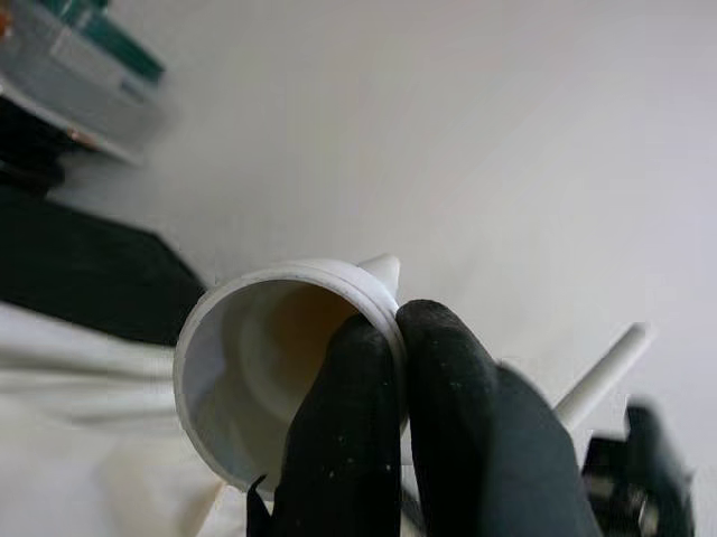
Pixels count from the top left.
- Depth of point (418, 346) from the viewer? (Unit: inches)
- 3.1 in
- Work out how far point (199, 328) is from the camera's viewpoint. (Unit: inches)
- 3.7 in
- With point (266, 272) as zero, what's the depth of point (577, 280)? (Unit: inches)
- 27.5 in
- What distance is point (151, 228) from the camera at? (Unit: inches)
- 37.8 in
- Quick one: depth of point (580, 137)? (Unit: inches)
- 31.6 in
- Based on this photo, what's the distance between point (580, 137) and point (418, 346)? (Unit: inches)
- 33.6 in
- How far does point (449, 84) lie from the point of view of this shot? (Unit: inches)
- 33.3 in
